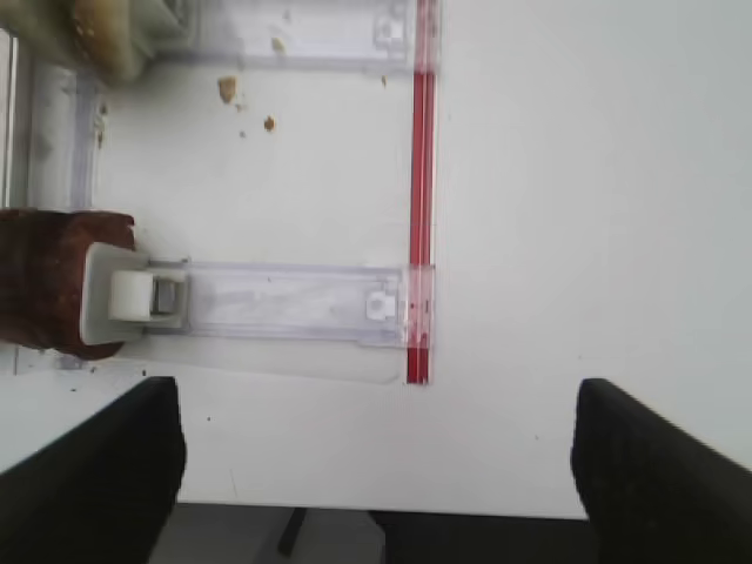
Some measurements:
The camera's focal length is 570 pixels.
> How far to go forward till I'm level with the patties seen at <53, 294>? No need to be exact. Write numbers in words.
Ninety-five millimetres
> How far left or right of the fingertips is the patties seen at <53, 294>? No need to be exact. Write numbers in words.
One hundred nineteen millimetres to the left
